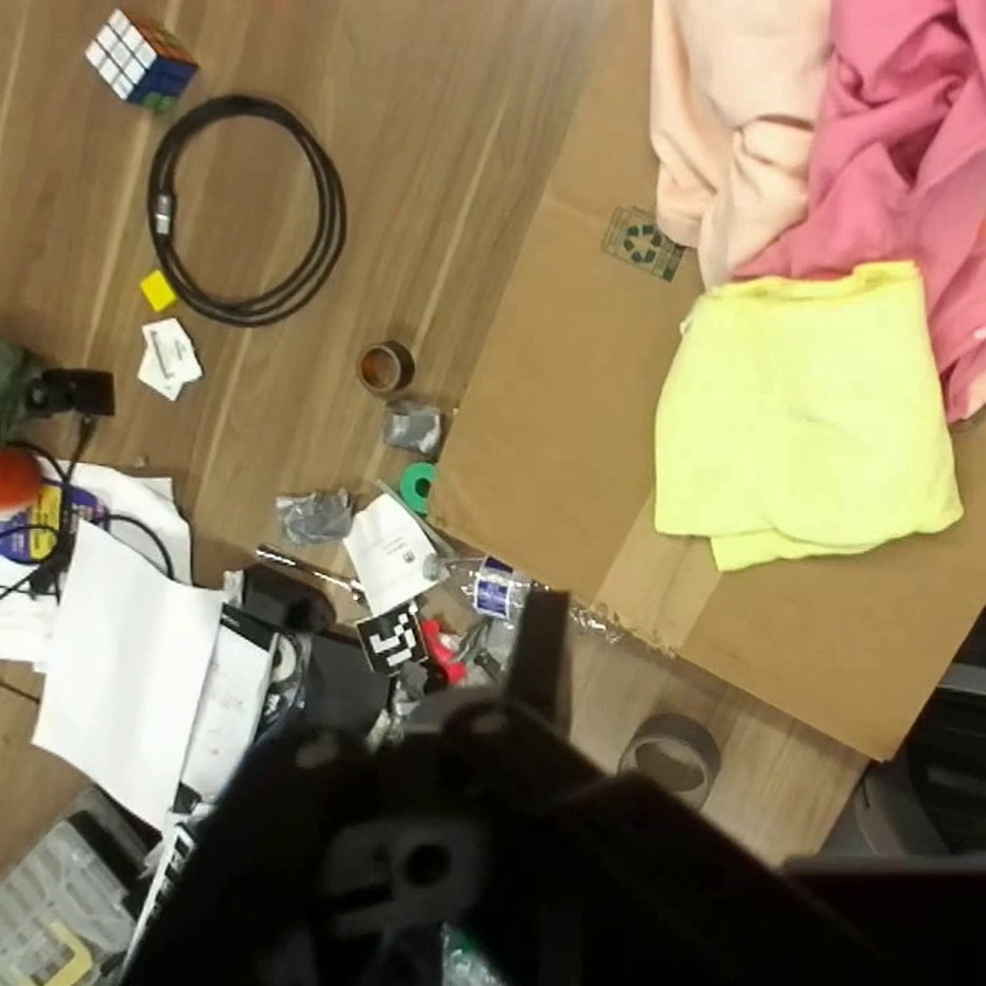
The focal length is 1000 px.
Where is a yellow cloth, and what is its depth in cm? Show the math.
Location: (804, 447)
Edge pixels: (656, 437), (940, 397)
Apparent size = sqrt((940 - 656)^2 + (437 - 397)^2) = 287 px
Physical size: about 16.9 cm
Depth = focal length * physical size / apparent size = 1000 * 16.9 / 287 = 58.9 cm
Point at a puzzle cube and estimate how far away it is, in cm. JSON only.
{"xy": [140, 59], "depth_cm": 91.8}
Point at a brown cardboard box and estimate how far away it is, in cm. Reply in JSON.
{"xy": [834, 631], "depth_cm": 63.6}
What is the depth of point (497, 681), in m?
0.996
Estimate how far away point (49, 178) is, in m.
1.038
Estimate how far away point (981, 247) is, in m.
0.538
